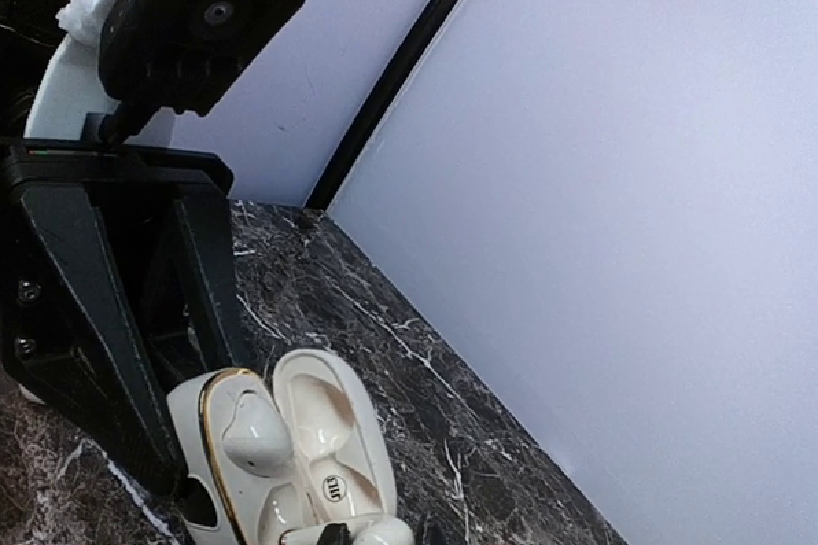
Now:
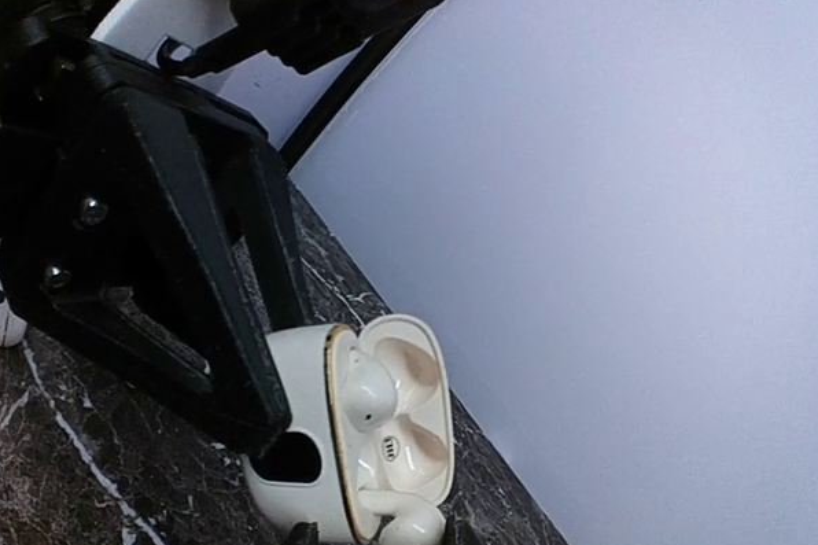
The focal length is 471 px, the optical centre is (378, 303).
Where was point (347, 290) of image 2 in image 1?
[392, 319]
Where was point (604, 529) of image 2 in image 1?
[670, 532]
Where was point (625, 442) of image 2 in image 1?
[683, 442]
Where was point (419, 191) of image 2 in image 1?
[453, 213]
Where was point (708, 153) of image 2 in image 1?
[733, 133]
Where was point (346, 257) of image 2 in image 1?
[389, 286]
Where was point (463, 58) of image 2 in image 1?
[478, 74]
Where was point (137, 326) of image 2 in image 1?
moved
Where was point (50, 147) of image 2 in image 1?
moved
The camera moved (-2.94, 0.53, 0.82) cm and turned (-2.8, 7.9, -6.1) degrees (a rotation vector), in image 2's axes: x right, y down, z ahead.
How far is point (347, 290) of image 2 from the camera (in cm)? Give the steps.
Match in image 1: (392, 319)
Lens distortion: small
Corrected for the turn = (392, 319) rotated by (2.8, -7.9, 6.1) degrees = (326, 294)
Shift in x = 326 - 347 = -21 px
Pixels from centre = 326 - 378 = -52 px
Depth = (focal length · move right - pixels from centre · move ahead) / shift = (471 · (-2.94) - (-52) · 0.82) / (-21) = (-1384.74 - (-42.64)) / (-21) = -1342.1 / (-21) = 63.9 cm
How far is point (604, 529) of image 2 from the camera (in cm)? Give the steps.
Match in image 1: (670, 532)
Lens distortion: too large to triangulate
Estimated depth ≈ 57.4 cm
